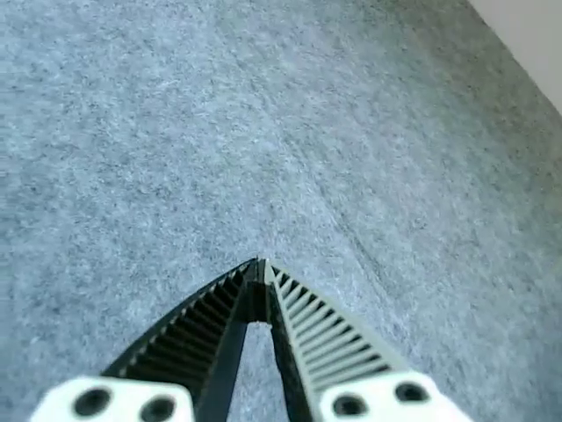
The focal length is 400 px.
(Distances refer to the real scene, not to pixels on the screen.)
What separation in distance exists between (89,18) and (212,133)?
8.4cm

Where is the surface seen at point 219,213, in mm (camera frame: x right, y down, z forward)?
(-25, 3, 183)

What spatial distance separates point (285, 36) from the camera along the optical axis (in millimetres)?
256

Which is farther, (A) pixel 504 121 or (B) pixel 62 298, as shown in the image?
(A) pixel 504 121

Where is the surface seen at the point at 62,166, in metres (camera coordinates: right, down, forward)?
(-0.087, -0.016, 0.164)

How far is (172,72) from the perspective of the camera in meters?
0.207

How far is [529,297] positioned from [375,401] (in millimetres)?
222

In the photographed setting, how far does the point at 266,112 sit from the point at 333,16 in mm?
115

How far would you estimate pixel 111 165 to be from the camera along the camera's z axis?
0.566 ft

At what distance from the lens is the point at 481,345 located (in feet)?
0.697

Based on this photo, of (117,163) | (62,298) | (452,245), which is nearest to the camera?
(62,298)

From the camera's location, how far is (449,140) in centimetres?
28.0

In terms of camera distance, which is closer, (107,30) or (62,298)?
(62,298)

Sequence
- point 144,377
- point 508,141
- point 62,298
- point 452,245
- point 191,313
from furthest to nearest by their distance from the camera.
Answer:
point 508,141 → point 452,245 → point 62,298 → point 191,313 → point 144,377

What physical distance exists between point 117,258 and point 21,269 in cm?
3.2

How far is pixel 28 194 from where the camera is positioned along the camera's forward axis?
0.154 m

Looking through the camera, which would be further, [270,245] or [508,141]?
[508,141]

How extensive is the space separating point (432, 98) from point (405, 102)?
0.101 feet

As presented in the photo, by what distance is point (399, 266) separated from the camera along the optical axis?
21.3cm

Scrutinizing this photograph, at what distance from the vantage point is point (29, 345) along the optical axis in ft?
0.439

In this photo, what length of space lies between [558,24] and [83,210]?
16.04 inches

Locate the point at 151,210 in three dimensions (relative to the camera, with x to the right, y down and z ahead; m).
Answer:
(-0.053, 0.002, 0.171)

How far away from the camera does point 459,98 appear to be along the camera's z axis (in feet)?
1.013
